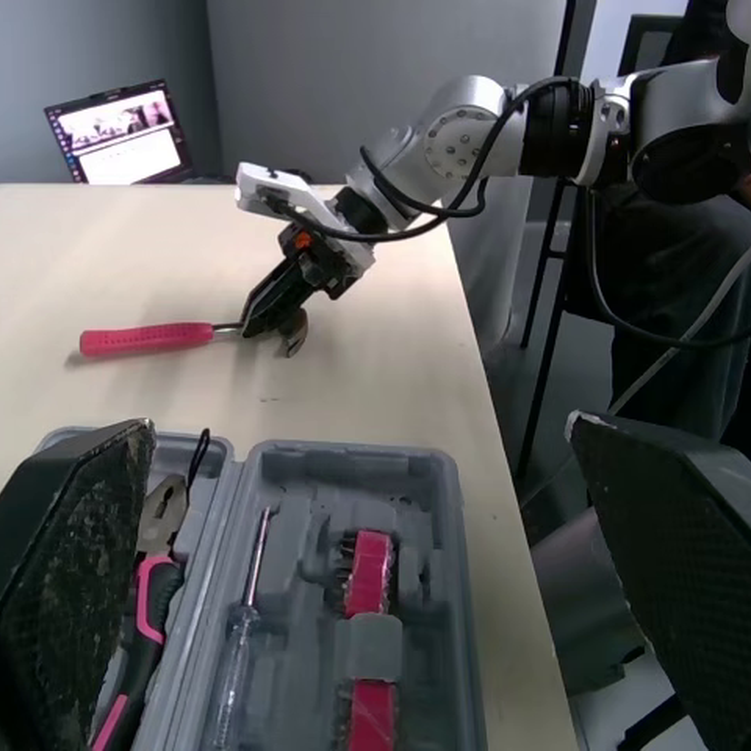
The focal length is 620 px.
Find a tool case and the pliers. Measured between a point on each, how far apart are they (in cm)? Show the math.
Tool case: at (327, 492), depth ≈ 32.6 cm
Pliers: at (165, 509), depth ≈ 31.7 cm
Difference across the image ≈ 8.5 cm
Depth difference = 32.6 − 31.7 = 0.9 cm
Total distance = √(difference across the image² + depth difference²) = √(8.5² + 0.9²) = 8.5 cm
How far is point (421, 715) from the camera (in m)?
0.234
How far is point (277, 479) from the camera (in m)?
0.336
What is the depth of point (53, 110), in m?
0.887
